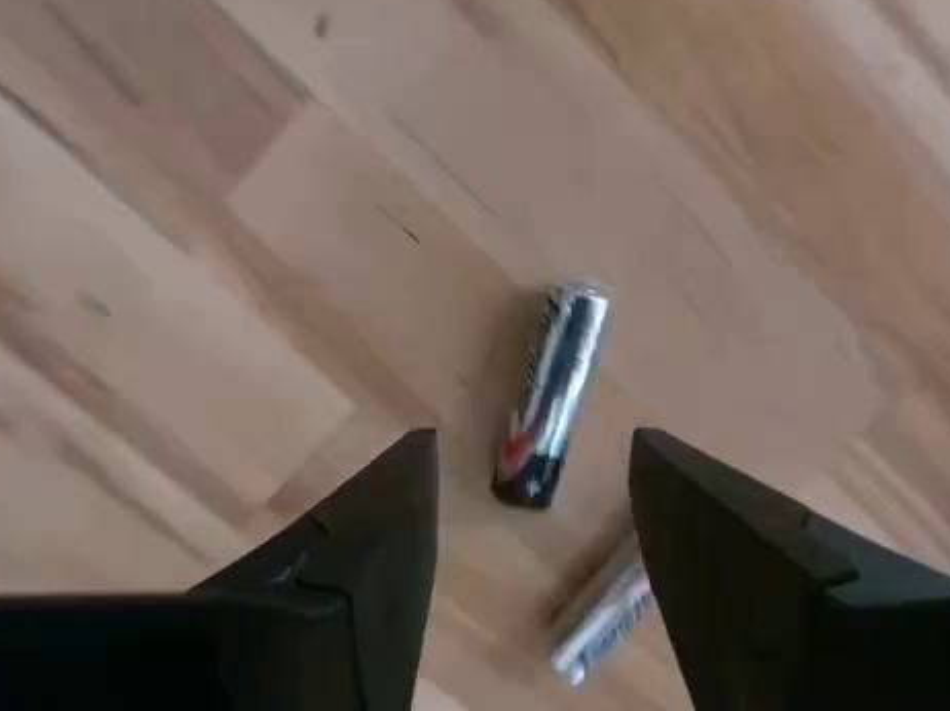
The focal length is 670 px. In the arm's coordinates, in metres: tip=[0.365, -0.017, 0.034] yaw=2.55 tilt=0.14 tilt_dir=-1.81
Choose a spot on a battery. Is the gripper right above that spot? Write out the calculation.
Battery: pixel (566, 344)
Where the gripper would land: (539, 397)
Error right in the image ≈ 0.005 m
Error up in the image ≈ 0.012 m
Image right, in the arm's axes = (cos(yaw), sin(yaw)) = (cos(2.55), sin(2.55)) = (-0.830, 0.558)
Image up, in the arm's axes = (-sin(yaw), cos(yaw)) = (-0.558, -0.830)
Move = error right × image right + error up × image up = 0.005 × (-0.830, 0.558) + 0.012 × (-0.558, -0.830) = (-0.011, -0.007) m
Goal = tip + move = (0.365, -0.017) + (-0.011, -0.007) = (0.354, -0.024) m
Distance to move = √((-0.011)² + (-0.007)²) = 0.013 m
Lined up (within 0.02 m)? 0.013 < 0.02, so yes
